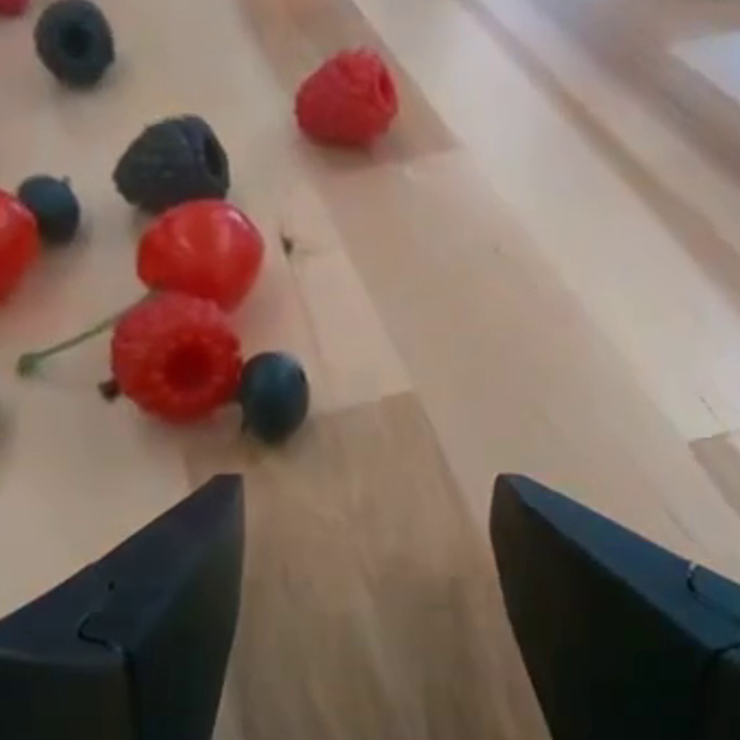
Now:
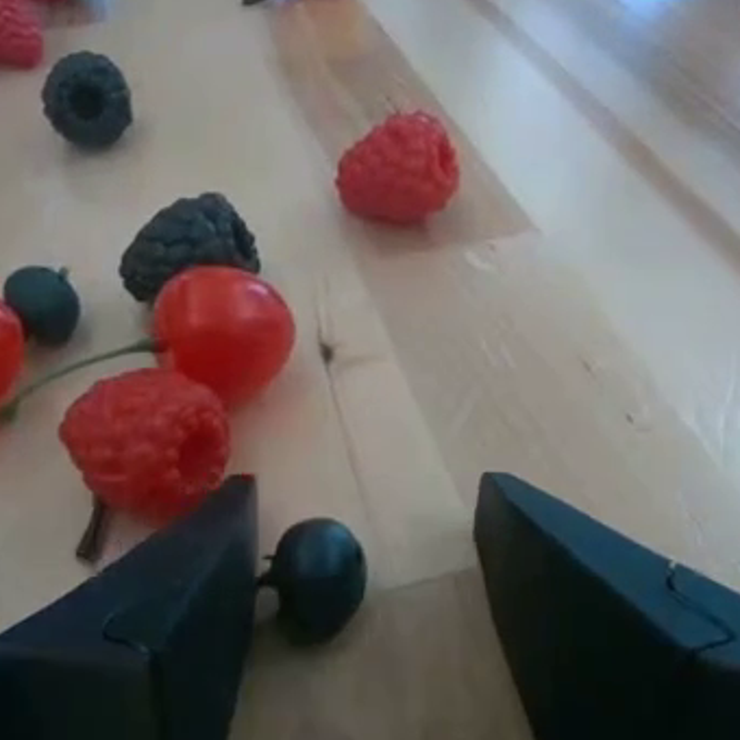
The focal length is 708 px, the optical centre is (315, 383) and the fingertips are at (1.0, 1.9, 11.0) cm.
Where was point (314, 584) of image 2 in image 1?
[266, 395]
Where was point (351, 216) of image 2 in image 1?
[307, 138]
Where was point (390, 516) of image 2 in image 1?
[341, 369]
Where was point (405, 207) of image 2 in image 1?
[353, 131]
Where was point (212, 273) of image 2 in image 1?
[196, 204]
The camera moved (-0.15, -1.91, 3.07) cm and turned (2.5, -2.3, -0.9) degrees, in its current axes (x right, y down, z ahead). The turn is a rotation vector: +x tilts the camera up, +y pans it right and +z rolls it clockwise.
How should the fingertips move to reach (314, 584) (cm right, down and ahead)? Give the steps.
Same point in image 1: (266, 395)
Lens distortion: small
Corrected for the turn = (266, 395) rotated by (-2.5, 2.3, 0.9) degrees = (294, 425)
Parallax in y = 425 − 584 = -159 px
Pixels from centre = 425 − 383 = 42 px
Depth = (focal length × move down − pixels from centre × move ahead) ÷ parallax = (708 × (-1.91) − 42 × 3.07) ÷ (-159) = (-1352.28 − 128.94) ÷ (-159) = -1481.22 ÷ (-159) = 9.3 cm
Right of the camera = (x − centre x) × depth ÷ focal length = (314 − 315) × 9.3 ÷ 708 = 0.0 cm
Down from the camera = (y − centre y) × depth ÷ focal length = (584 − 383) × 9.3 ÷ 708 = 2.6 cm
From the fingertips = (right, down, depth) − fingertips = (0.0, 2.6, 9.3) − (1.0, 1.9, 11.0) = (-1.0, 0.7, -1.7) cm
Between the fingers? yes
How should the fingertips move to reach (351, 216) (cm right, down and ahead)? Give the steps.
Same point in image 1: (307, 138)
Lens distortion: small
Corrected for the turn = (307, 138) rotated by (-2.5, 2.3, 0.9) degrees = (339, 172)
Parallax in y = 172 − 216 = -44 px
Pixels from centre = 172 − 383 = -211 px
Depth = (focal length × move down − pixels from centre × move ahead) ÷ parallax = (708 × (-1.91) − (-211) × 3.07) ÷ (-44) = (-1352.28 − (-647.77)) ÷ (-44) = -704.51 ÷ (-44) = 16.0 cm
Right of the camera = (x − centre x) × depth ÷ focal length = (351 − 315) × 16.0 ÷ 708 = 0.8 cm
Down from the camera = (y − centre y) × depth ÷ focal length = (216 − 383) × 16.0 ÷ 708 = -3.8 cm
From the fingertips = (right, down, depth) − fingertips = (0.8, -3.8, 16.0) − (1.0, 1.9, 11.0) = (-0.2, -5.7, 5.0) cm
Between the fingers? no
